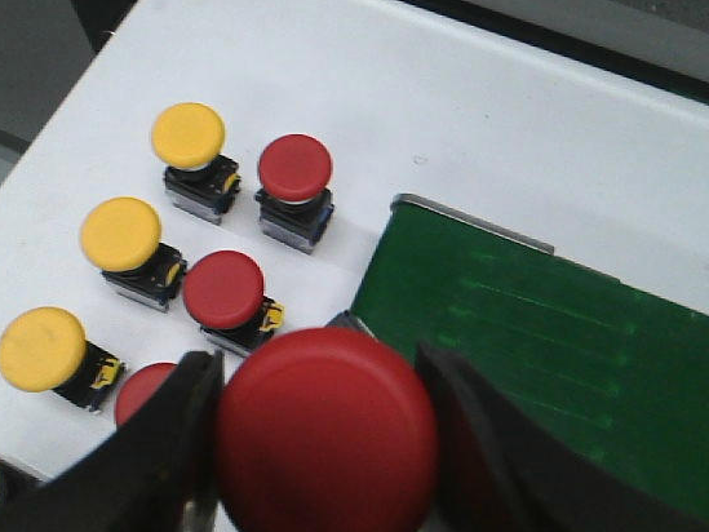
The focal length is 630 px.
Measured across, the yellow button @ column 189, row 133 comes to 37 millimeters.
